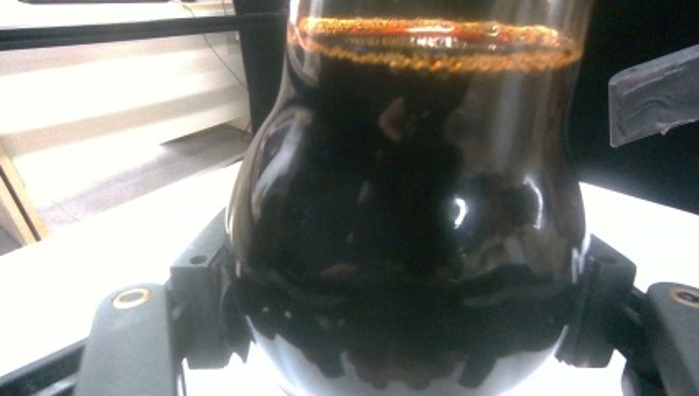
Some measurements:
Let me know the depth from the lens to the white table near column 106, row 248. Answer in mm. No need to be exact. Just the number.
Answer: 311
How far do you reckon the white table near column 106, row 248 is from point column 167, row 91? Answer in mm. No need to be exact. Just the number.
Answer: 1278
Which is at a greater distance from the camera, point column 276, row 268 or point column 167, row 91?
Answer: point column 167, row 91
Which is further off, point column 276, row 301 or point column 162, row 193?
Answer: point column 162, row 193
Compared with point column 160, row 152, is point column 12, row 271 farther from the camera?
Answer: No.
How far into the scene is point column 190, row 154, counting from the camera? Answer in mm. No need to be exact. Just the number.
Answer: 1778
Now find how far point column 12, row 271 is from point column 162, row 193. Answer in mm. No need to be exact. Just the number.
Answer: 140
